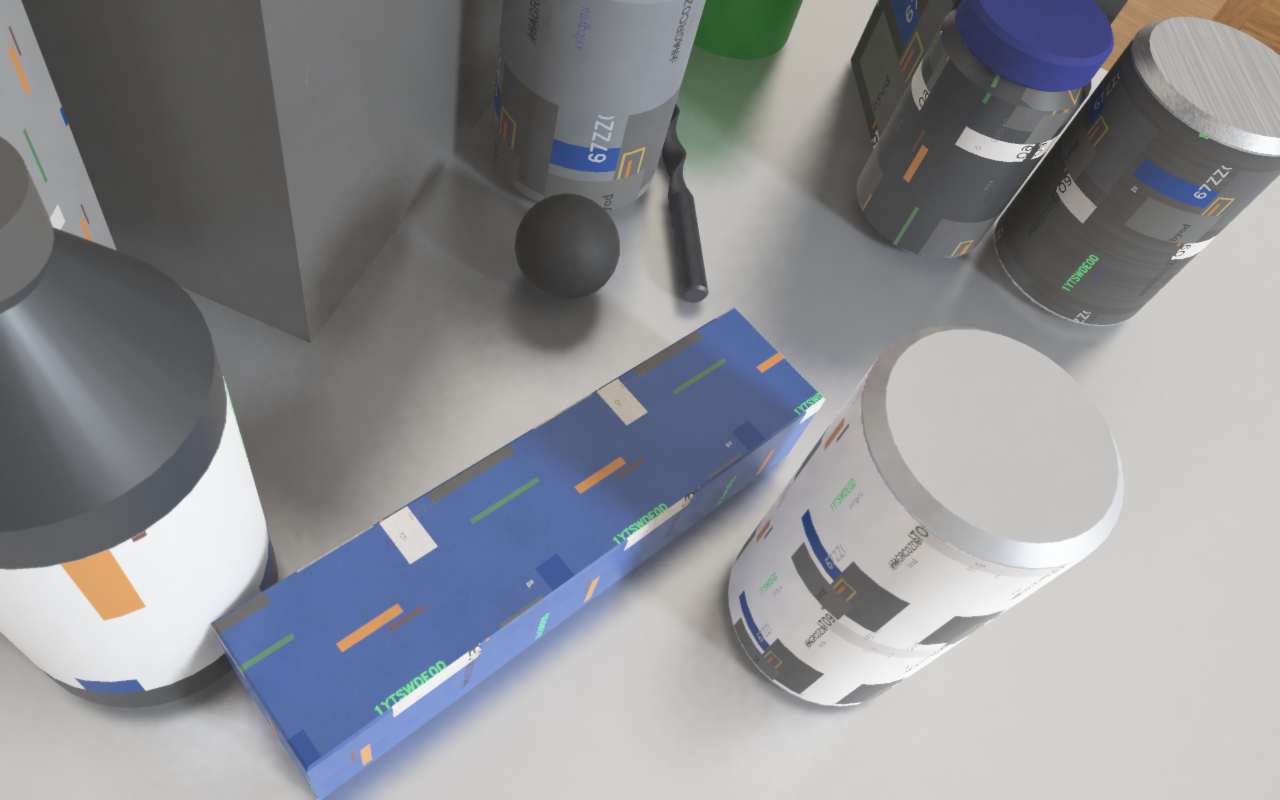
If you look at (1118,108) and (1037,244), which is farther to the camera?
(1037,244)

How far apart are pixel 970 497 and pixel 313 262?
0.218 m

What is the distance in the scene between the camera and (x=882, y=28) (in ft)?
1.503

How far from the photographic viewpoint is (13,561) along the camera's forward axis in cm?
18.1

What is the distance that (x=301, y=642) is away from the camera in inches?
9.66

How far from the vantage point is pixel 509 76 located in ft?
1.165

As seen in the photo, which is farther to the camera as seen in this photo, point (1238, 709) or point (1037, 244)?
point (1037, 244)

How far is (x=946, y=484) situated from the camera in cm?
21.2

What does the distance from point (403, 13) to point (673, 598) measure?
0.207m

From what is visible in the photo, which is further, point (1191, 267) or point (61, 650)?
point (1191, 267)

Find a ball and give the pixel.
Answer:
(567, 246)

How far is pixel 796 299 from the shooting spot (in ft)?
1.307

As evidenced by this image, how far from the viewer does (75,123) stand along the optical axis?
289 millimetres

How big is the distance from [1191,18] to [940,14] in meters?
0.094

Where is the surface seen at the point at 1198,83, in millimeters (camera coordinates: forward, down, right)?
(344, -114, 201)

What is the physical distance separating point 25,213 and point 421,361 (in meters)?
0.198

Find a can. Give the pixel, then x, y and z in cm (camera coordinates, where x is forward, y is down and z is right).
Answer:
(1146,171), at (35.6, -8.5, 18.9)

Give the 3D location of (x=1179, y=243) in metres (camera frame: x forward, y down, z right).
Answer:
(0.375, -0.062, 0.212)

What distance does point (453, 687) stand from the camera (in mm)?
268
